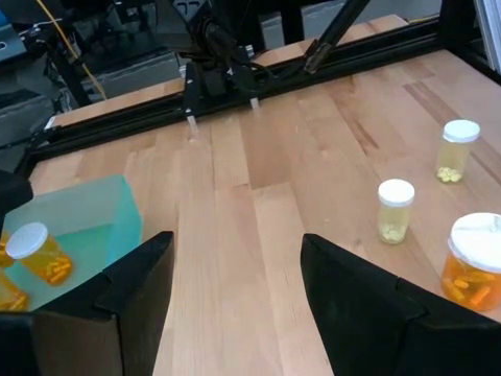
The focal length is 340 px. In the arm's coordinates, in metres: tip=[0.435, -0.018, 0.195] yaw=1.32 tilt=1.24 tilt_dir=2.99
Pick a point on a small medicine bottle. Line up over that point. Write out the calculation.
Small medicine bottle: at (397, 189)
Spot straight below the gripper: below the picture
Gap right in the picture ≈ 0.114 m
Gap up in the picture ≈ 0.144 m
Picture right, in the arm's axes = (cos(yaw), sin(yaw)) = (cos(1.32), sin(1.32)) = (0.248, 0.969)
Picture up, in the arm's axes = (-sin(yaw), cos(yaw)) = (-0.969, 0.248)
Move = gap right × picture right + gap up × picture up = 0.114 × (0.248, 0.969) + 0.144 × (-0.969, 0.248) = (-0.111, 0.146) m
Goal = tip + move = (0.435, -0.018) + (-0.111, 0.146) = (0.324, 0.128) m
Distance to move = √((-0.111)² + 0.146²) = 0.183 m
Lined up to begin with (within 0.02 m)? 0.183 ≥ 0.02, so no
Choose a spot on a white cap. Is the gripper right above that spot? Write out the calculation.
White cap: at (492, 241)
Spot straight below the gripper: below the picture
Gap right in the picture ≈ 0.148 m
Gap up in the picture ≈ 0.077 m
Picture right, in the arm's axes = (cos(yaw), sin(yaw)) = (cos(1.32), sin(1.32)) = (0.248, 0.969)
Picture up, in the arm's axes = (-sin(yaw), cos(yaw)) = (-0.969, 0.248)
Move = gap right × picture right + gap up × picture up = 0.148 × (0.248, 0.969) + 0.077 × (-0.969, 0.248) = (-0.038, 0.163) m
Goal = tip + move = (0.435, -0.018) + (-0.038, 0.163) = (0.397, 0.145) m
Distance to move = √((-0.038)² + 0.163²) = 0.167 m
Lined up (within 0.02 m)? 0.167 ≥ 0.02, so no
